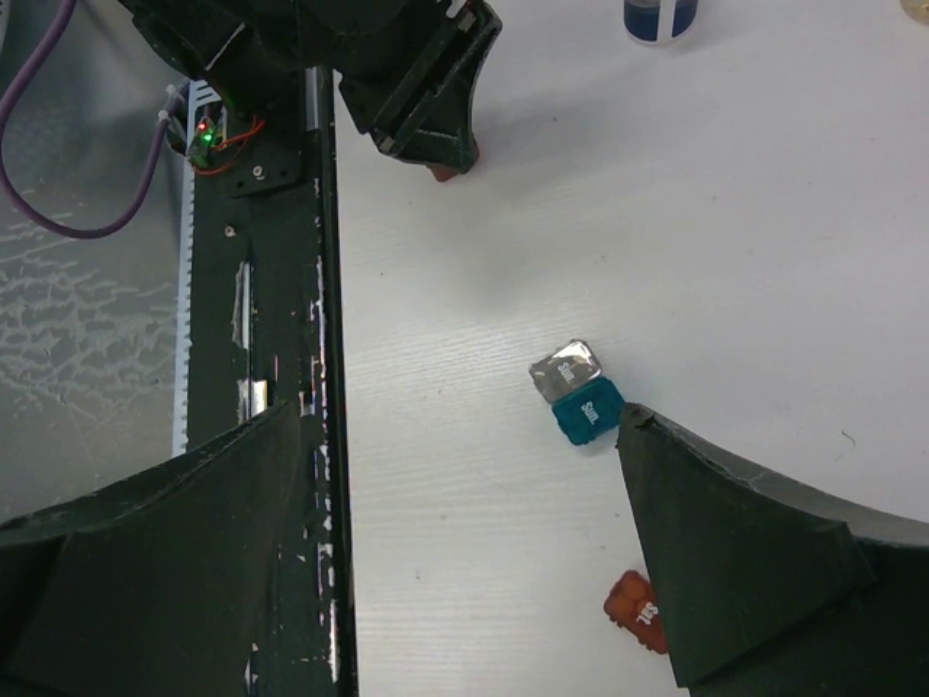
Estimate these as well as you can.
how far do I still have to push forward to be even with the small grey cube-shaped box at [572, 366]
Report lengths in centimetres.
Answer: 12.7
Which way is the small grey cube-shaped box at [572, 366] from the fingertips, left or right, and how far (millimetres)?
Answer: 68 right
